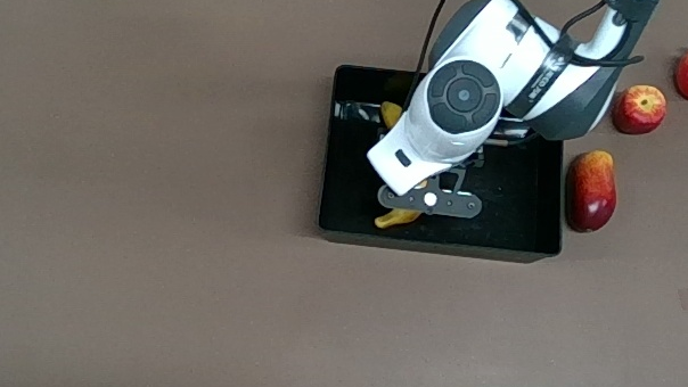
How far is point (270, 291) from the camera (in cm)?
104.6
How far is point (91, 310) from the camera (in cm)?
103.9
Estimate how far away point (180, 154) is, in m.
1.116
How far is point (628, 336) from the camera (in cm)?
102.9
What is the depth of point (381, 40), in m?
1.172
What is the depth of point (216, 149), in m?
1.120
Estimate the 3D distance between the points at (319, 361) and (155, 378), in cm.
22.4
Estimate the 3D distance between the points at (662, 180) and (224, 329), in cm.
67.3
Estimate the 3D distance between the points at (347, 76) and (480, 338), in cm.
41.2
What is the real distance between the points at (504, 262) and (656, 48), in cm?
43.0
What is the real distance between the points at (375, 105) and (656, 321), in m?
0.505
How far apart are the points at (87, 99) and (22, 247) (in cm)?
24.2
